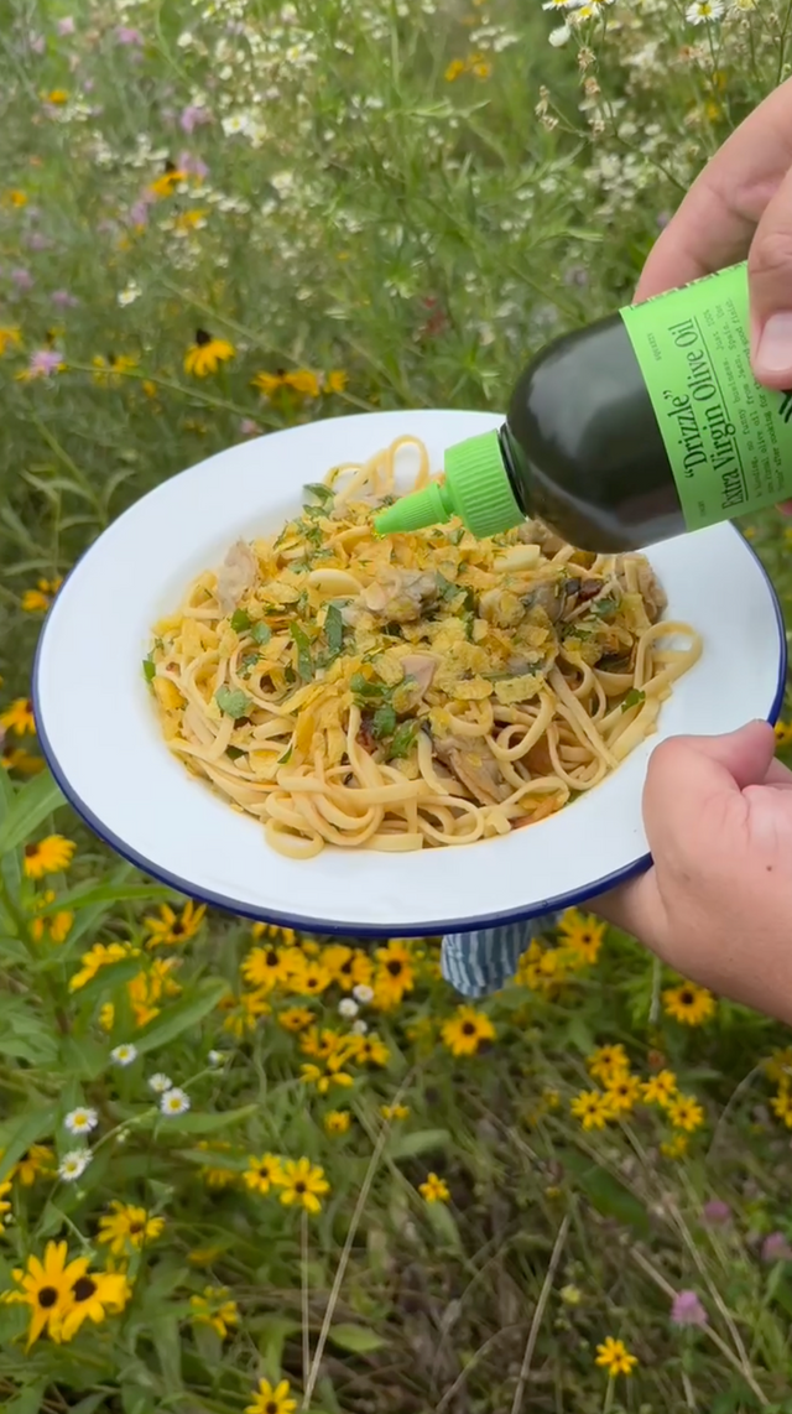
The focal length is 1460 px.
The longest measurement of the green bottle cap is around 2 inches.
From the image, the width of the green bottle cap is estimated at 1 inch.
